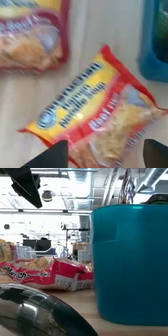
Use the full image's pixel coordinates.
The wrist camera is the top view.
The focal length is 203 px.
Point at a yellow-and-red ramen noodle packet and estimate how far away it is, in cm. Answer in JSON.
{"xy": [102, 121], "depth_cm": 21.5}
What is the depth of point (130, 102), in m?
0.22
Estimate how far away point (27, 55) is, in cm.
22.7
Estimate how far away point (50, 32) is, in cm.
23.2
